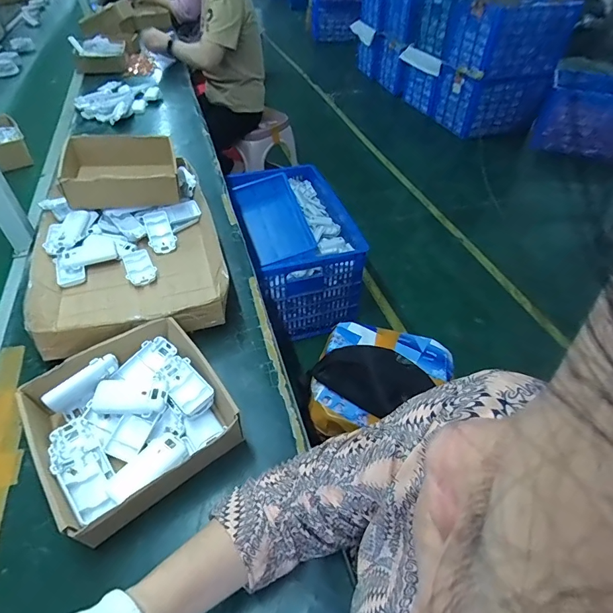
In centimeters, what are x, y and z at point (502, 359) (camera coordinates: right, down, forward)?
(75.9, 20.6, 152.3)

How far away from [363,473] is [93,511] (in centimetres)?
30.9

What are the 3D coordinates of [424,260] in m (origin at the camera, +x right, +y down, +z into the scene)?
(0.535, -0.209, 1.791)

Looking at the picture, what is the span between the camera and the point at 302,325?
1492 mm

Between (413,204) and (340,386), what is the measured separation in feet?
5.522

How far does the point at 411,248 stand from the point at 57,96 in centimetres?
151.0

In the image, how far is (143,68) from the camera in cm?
155.8

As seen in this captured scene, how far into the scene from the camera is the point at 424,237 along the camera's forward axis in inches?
77.78

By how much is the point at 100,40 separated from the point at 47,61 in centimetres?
22.1

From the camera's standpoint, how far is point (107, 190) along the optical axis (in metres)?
0.765

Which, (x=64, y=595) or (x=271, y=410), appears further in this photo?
(x=271, y=410)

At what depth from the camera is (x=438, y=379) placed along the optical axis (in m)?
0.865

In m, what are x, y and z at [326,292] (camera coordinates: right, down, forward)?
(0.070, -0.051, 1.419)

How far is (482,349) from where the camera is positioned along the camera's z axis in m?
1.539

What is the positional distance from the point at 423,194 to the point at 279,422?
2071mm

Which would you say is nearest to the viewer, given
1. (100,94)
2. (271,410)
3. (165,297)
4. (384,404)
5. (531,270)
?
(271,410)

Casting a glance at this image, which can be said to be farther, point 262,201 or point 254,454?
point 262,201

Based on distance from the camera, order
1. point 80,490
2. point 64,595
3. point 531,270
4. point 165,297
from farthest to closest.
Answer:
point 531,270 > point 165,297 > point 80,490 > point 64,595

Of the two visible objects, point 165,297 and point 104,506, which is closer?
point 104,506

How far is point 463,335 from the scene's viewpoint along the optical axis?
156.4 centimetres

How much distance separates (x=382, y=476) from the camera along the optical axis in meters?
0.310

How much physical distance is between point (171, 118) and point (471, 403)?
1288 mm

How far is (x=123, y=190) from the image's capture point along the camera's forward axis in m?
0.772
